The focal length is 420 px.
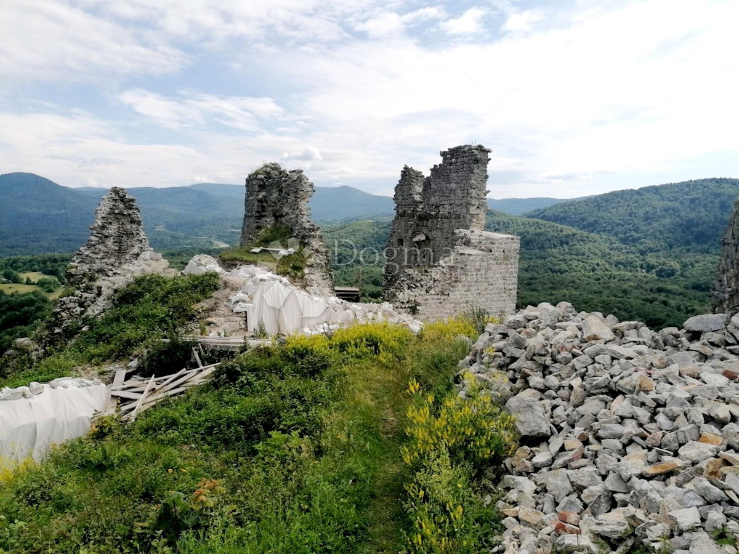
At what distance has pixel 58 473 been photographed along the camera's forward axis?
4.86 m

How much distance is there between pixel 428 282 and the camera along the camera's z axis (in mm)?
11977

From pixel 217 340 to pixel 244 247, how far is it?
23.7ft

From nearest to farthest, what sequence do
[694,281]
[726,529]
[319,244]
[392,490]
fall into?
[726,529], [392,490], [319,244], [694,281]

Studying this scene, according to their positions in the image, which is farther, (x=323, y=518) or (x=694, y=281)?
(x=694, y=281)

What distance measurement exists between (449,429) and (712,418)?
95.1 inches

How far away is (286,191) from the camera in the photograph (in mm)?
15055

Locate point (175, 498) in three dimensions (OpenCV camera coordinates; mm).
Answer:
(-1842, 2099, 4027)

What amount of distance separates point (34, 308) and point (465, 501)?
114 ft

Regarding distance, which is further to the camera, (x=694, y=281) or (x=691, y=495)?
(x=694, y=281)

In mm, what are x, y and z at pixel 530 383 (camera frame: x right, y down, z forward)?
(2020, 1333, 5328)

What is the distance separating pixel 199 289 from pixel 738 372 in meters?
10.3

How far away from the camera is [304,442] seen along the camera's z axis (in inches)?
206

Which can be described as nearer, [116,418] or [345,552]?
[345,552]

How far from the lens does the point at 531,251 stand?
64.8 meters

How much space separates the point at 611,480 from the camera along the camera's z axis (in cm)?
356

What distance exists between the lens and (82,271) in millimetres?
11805

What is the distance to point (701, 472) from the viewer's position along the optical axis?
3.28 m

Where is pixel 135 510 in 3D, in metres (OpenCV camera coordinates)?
(-2.28, 2.27, 4.12)

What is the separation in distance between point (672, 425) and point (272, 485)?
393cm

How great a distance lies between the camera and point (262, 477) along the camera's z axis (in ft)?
15.2

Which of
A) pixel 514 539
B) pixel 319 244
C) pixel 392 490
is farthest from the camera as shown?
pixel 319 244

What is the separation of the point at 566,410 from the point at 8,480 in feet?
20.3
